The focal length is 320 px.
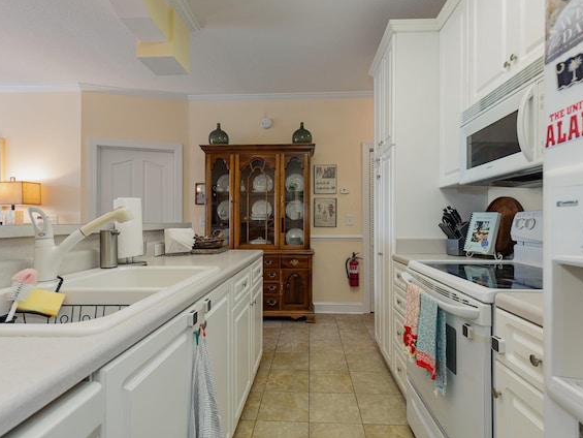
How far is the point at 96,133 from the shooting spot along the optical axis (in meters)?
3.57

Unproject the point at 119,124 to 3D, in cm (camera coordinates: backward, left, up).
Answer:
(-364, 197, 108)

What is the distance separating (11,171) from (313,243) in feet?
11.4

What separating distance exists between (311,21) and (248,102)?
5.11 feet

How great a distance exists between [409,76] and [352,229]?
6.28 ft

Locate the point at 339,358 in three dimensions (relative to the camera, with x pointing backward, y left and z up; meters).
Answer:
(-2.44, -0.37, -1.07)

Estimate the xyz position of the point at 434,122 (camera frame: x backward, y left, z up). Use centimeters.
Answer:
(-208, -94, 63)

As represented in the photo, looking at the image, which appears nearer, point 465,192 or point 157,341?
point 157,341

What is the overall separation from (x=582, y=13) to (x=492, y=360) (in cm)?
90

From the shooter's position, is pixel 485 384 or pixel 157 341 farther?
pixel 485 384

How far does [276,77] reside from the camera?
10.9 feet

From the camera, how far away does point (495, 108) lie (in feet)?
4.83

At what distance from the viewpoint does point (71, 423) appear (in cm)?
46

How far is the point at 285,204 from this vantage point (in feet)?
11.3

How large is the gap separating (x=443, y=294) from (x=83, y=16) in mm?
2956

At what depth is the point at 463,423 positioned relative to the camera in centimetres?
108

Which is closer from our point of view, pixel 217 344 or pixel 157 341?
pixel 157 341

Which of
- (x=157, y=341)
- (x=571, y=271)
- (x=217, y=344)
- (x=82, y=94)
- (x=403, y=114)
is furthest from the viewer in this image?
(x=82, y=94)

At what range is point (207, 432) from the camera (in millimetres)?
925

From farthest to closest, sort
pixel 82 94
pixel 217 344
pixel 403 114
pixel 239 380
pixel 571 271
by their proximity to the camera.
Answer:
1. pixel 82 94
2. pixel 403 114
3. pixel 239 380
4. pixel 217 344
5. pixel 571 271

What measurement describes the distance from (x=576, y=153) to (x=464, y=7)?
5.42ft

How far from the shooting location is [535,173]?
145 centimetres

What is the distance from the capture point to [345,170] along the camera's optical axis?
3.67 meters
